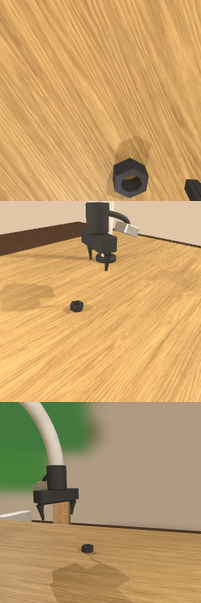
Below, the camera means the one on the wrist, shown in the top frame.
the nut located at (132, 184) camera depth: 221 millimetres
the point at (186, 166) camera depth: 226 millimetres
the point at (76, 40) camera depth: 172 millimetres
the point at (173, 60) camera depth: 183 millimetres
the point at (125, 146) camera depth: 212 millimetres
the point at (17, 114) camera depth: 193 millimetres
